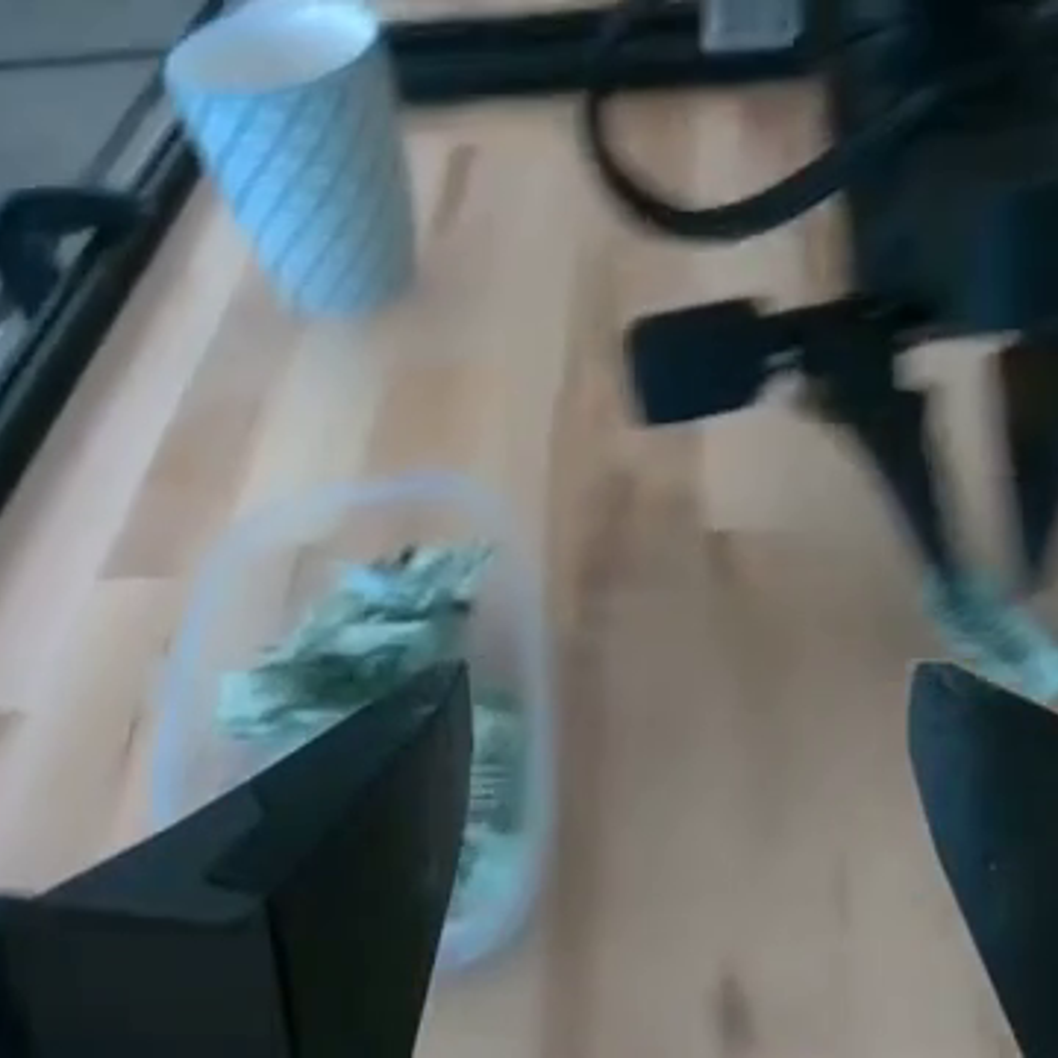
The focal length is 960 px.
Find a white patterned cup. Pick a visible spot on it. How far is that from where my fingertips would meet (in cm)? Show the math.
Where the fingertips would meet: at (696, 705), depth ≈ 11.0 cm
White patterned cup: at (289, 48), depth ≈ 38.4 cm
Ahead = object depth − fingertip depth = 38.4 − 11.0 = 27.4 cm
Right of the fingertips ≈ -14.0 cm
Down from the fingertips ≈ -21.8 cm
Total distance = √(ahead² + right² + down²) = √(27.4² + (-14.0)² + (-21.8)²) = 37.7 cm
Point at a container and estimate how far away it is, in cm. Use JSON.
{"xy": [342, 527], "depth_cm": 34.6}
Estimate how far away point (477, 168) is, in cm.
49.4
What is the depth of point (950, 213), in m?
0.200
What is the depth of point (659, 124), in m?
0.507
